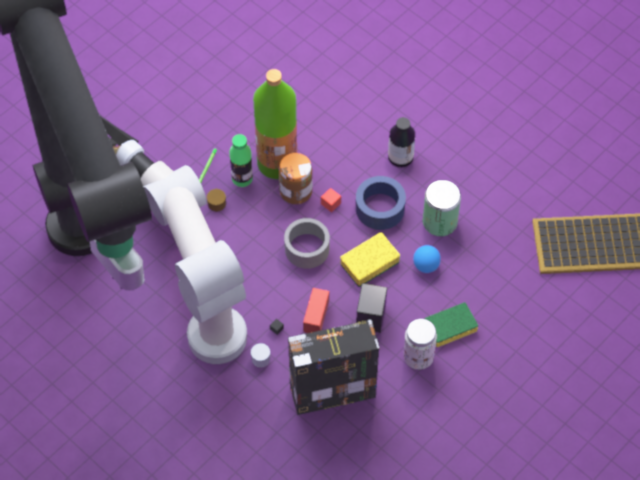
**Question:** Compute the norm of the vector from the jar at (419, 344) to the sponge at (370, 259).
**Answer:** 0.26m.

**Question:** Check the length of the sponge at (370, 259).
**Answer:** 0.11m.

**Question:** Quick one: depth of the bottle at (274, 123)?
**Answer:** 3.31m.

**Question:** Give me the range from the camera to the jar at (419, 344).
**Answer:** 3.15m.

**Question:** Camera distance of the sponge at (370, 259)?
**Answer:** 3.34m.

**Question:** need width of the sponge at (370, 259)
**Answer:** 0.07m.

